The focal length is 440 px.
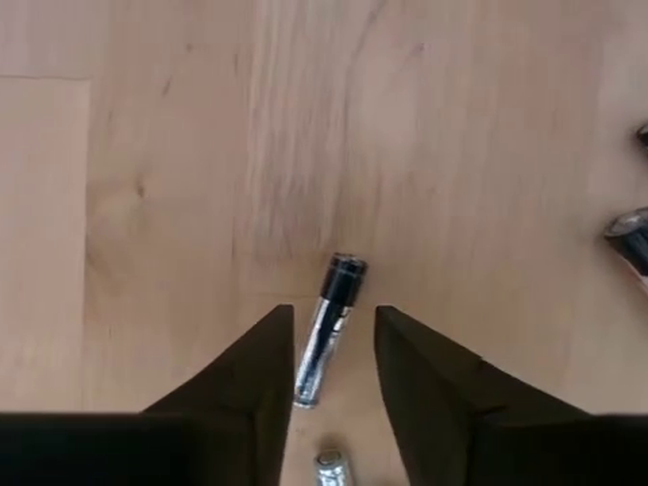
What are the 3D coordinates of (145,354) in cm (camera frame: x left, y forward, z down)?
(5.3, 12.6, 3.3)

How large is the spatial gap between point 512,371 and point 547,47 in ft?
0.29

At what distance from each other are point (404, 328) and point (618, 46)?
9.5 cm

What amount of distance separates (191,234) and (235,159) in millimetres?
25

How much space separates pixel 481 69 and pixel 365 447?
0.11m

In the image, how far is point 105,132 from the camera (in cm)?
12.2

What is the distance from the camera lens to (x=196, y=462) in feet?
0.11

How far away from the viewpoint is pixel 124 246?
0.12 meters

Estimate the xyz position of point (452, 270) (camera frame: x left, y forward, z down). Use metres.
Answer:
(-0.035, 0.122, 0.008)

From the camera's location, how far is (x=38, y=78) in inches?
4.78

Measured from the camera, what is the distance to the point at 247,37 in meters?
0.12

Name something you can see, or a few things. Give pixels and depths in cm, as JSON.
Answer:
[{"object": "small dark-tipped battery", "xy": [327, 331], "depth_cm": 11.6}]

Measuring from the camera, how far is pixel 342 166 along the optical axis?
0.396ft

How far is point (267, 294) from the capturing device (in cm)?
12.4

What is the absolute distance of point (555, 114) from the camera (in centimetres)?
11.8
